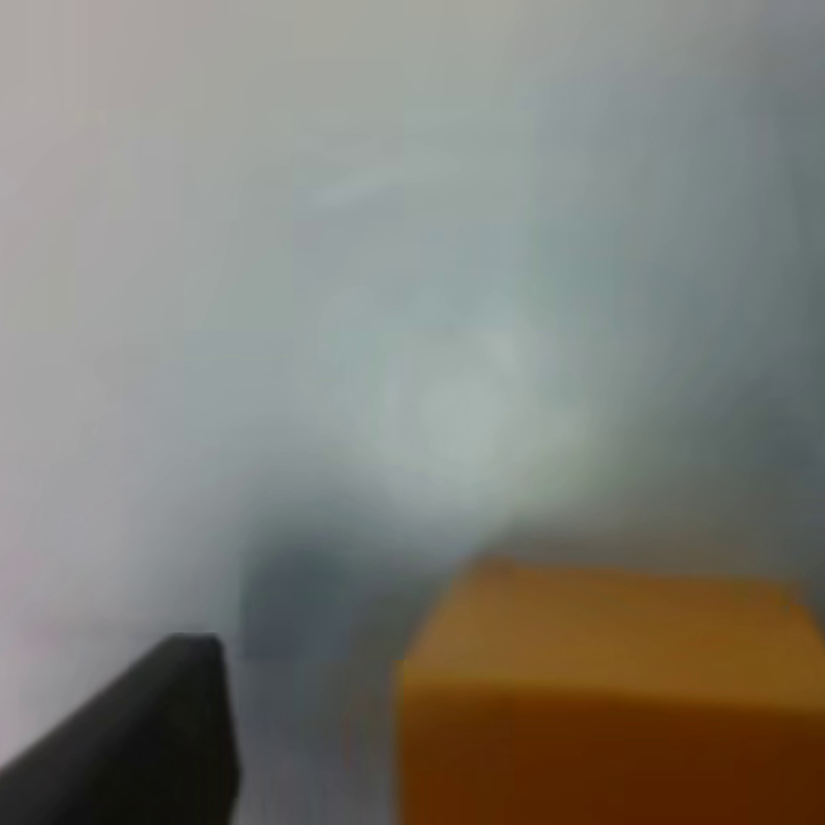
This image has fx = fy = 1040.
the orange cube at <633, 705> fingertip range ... 0.030 m
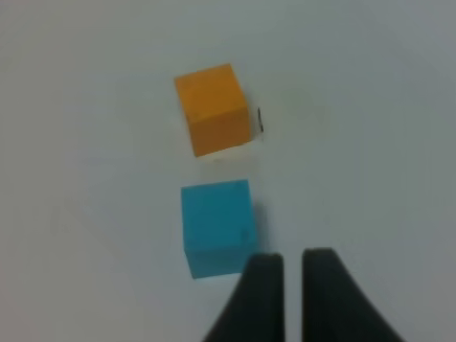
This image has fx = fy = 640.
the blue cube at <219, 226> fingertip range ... 0.235 m
